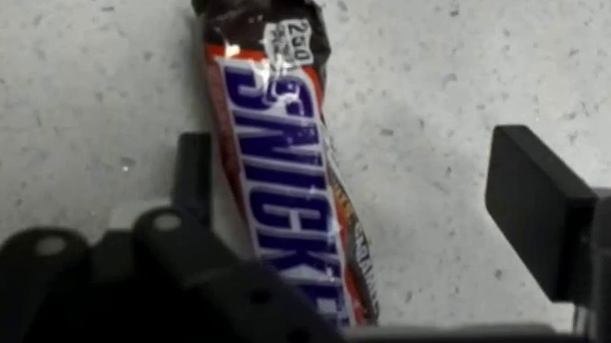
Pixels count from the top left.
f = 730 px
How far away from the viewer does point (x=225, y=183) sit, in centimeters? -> 17.5
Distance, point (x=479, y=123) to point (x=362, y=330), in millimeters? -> 101
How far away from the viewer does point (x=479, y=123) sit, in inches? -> 7.6
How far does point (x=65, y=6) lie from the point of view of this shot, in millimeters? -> 170
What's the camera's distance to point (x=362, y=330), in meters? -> 0.106
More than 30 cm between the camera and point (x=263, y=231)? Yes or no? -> no
